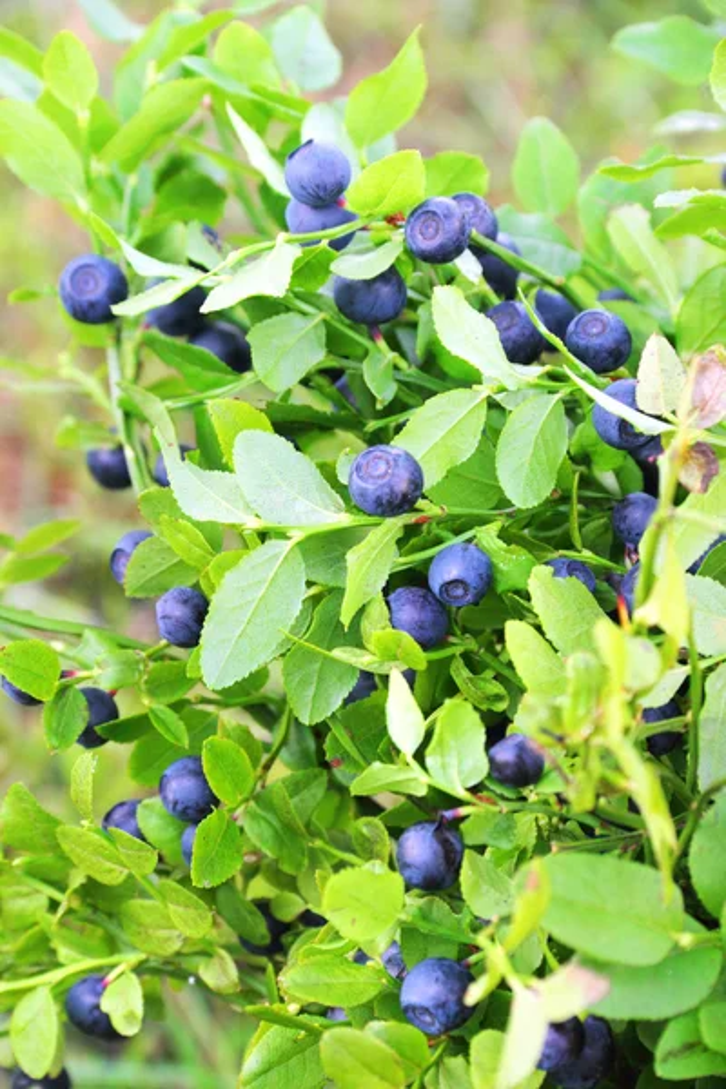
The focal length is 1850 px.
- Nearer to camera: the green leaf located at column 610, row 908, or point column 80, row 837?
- The green leaf located at column 610, row 908
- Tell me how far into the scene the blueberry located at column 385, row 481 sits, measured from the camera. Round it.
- 20 cm
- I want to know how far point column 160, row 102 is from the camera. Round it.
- 25 cm
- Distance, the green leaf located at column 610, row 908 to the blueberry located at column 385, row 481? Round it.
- 5 cm
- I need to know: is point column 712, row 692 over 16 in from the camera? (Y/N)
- N
